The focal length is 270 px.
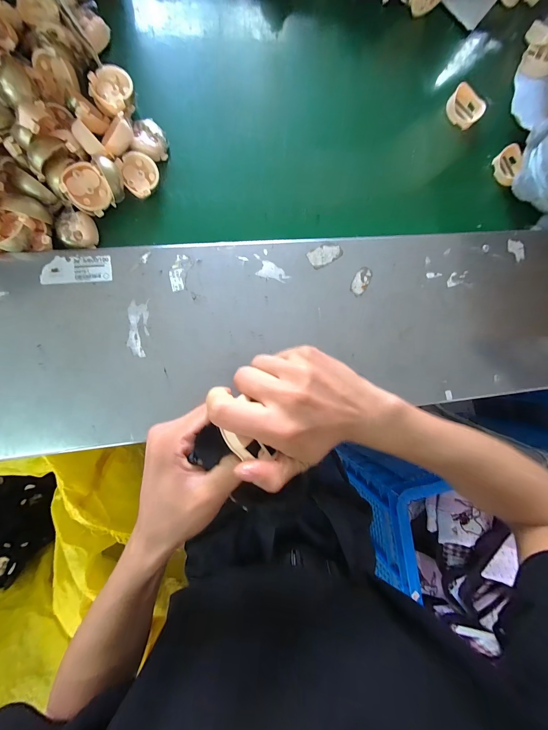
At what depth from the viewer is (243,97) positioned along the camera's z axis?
0.40 metres

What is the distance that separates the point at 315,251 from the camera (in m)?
0.37

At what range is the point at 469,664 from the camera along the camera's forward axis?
0.711 feet

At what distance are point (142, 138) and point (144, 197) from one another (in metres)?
0.07

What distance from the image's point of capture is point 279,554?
0.38 meters

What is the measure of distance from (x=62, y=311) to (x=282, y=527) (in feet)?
1.33

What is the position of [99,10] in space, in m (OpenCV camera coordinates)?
(-0.229, -0.464, 0.359)

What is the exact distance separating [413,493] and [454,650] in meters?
0.34

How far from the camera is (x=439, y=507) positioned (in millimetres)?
656

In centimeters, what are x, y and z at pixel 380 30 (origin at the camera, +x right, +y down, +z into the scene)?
(17.2, -54.1, 44.4)

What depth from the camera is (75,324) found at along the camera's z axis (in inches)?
13.02

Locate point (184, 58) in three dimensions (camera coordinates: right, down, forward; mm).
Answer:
(-125, -429, 385)

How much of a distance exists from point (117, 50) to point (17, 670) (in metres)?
0.98

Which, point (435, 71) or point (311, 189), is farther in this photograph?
point (435, 71)

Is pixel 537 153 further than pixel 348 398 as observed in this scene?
Yes

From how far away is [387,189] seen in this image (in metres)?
0.42

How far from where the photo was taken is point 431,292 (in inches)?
15.41

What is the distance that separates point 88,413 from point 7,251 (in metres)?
0.21

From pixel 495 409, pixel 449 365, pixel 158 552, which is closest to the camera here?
pixel 158 552

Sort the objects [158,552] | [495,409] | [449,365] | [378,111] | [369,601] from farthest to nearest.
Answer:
[495,409] → [378,111] → [449,365] → [369,601] → [158,552]

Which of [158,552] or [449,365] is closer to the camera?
[158,552]

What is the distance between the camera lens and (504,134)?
1.449ft

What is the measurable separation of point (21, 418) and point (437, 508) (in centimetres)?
81.9
